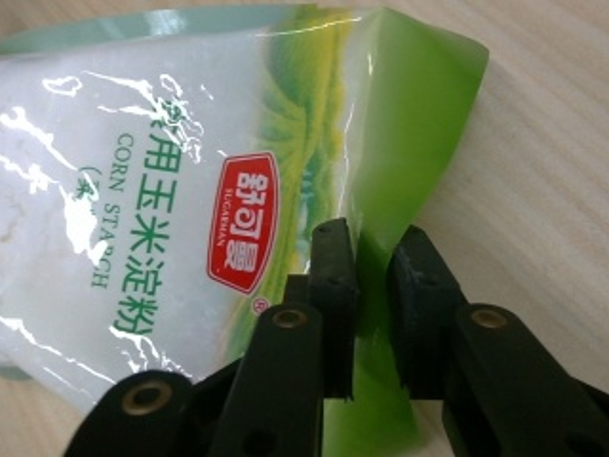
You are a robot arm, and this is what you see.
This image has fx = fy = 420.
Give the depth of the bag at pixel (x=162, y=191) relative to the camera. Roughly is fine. 4in
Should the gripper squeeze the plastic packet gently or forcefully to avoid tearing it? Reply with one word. Gently
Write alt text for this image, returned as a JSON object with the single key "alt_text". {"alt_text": "Black gripper jaws around the green edge of a glossy corn starch packet on a pale wooden surface"}
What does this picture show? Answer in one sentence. A black two-fingered gripper is at the green end of a shiny plastic bag of corn starch lying on a light wood-grain surface.
